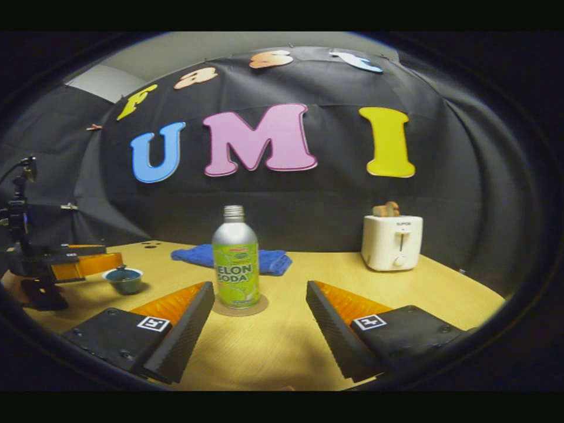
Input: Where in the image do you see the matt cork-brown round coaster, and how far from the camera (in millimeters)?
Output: (261,308), 249 mm
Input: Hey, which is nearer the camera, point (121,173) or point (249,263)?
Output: Should be point (249,263).
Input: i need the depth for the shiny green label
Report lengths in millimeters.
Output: About 237 mm from the camera.
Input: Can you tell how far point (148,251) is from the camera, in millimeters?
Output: Depth: 549 mm.
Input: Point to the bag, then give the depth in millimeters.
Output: I don't see any bag in this image.
